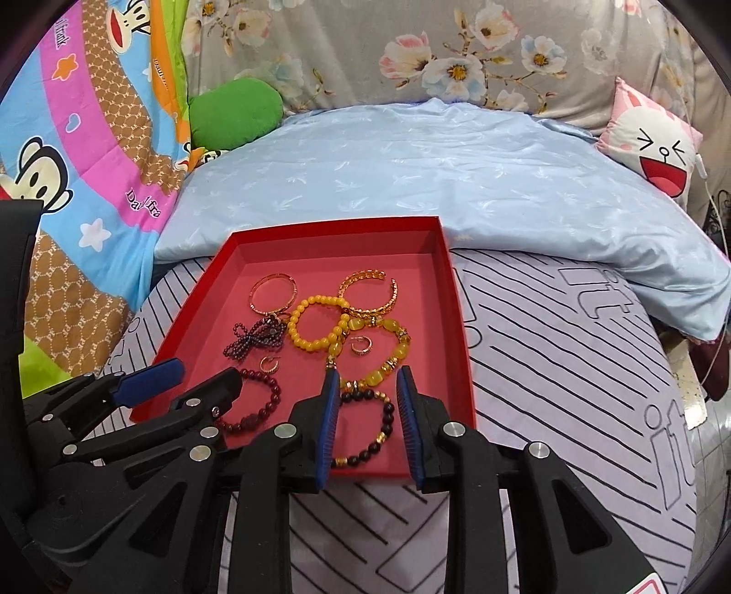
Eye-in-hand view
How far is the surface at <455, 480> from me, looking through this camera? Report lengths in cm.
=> 6 cm.
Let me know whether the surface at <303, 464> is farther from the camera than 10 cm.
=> No.
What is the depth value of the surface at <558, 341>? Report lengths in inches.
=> 8 in.
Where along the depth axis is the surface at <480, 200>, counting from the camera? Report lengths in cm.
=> 32 cm.
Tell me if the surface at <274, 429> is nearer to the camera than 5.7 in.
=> Yes.
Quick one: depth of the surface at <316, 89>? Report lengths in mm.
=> 769 mm.
